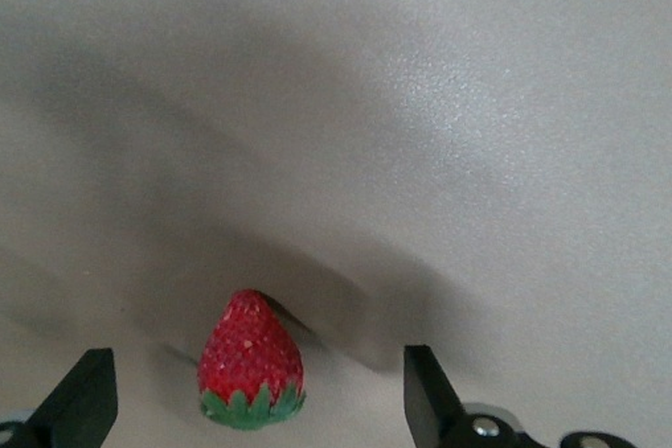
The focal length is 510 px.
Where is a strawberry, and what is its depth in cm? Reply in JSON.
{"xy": [252, 364], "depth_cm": 13.5}
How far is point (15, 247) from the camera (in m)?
0.15
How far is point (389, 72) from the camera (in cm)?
14.1
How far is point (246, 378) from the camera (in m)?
0.13
